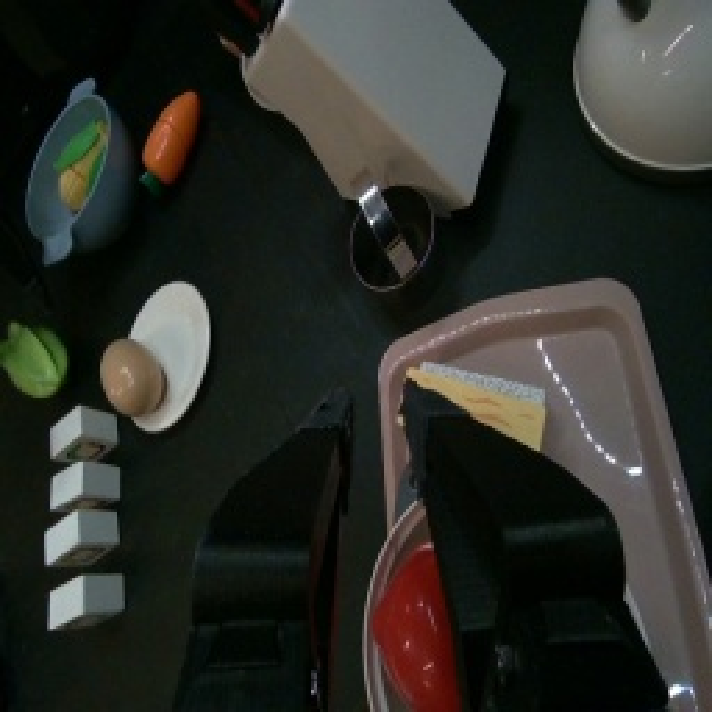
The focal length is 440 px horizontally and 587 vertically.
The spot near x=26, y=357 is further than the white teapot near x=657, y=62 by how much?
205 mm
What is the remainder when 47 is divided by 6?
The remainder when 47 is divided by 6 is 5.
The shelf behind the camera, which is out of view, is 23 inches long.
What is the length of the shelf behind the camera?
23 inches
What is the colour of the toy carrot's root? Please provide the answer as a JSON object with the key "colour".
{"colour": "orange"}
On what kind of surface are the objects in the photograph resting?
A dark, flat surface
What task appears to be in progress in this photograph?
Manipulating toy food and kitchen items
